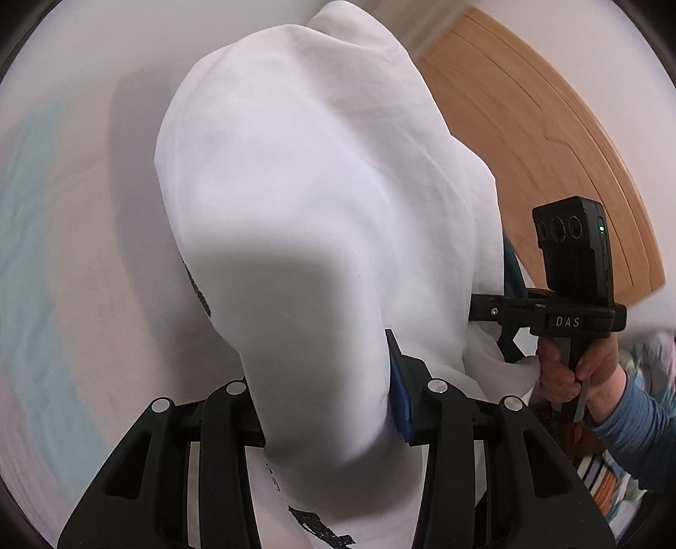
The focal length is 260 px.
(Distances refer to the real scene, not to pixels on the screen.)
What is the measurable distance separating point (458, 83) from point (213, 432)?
3.471 feet

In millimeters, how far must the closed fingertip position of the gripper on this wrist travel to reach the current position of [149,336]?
221

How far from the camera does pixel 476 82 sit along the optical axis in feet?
1.973

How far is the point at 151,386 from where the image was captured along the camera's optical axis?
198 millimetres

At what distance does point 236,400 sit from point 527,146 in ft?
3.157

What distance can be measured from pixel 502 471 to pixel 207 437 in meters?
0.081

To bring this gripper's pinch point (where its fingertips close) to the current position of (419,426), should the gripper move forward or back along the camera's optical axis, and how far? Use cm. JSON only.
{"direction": "back", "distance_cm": 6.8}

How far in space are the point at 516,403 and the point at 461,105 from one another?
38.84 inches

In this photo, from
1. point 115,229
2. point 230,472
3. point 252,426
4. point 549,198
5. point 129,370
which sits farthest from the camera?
point 549,198

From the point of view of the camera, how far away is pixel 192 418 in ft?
0.215

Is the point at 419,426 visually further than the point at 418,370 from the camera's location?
No

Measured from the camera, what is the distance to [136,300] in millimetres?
227

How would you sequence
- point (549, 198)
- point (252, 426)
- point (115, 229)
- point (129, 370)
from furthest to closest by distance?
point (549, 198) → point (115, 229) → point (129, 370) → point (252, 426)

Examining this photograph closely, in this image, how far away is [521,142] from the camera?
1.965ft

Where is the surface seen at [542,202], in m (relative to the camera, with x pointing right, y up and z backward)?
(0.685, 0.253, -0.629)

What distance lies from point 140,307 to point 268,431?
0.251 metres

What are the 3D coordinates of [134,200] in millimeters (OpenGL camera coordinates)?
(-277, 108, -267)

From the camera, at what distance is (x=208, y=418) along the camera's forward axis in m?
0.062

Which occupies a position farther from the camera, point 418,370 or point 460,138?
point 460,138

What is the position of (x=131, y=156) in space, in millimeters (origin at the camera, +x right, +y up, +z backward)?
(-323, 193, -282)

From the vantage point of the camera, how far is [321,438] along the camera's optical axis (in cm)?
7.2

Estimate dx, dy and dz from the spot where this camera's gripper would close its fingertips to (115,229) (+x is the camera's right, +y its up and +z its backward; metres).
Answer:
(-0.284, 0.099, -0.112)

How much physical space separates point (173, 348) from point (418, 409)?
259mm

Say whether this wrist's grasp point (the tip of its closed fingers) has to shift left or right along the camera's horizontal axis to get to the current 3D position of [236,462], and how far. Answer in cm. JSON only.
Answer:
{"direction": "left", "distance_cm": 2.4}

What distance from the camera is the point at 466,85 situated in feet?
2.083

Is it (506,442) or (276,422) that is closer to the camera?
(506,442)

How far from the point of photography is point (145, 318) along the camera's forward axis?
0.226m
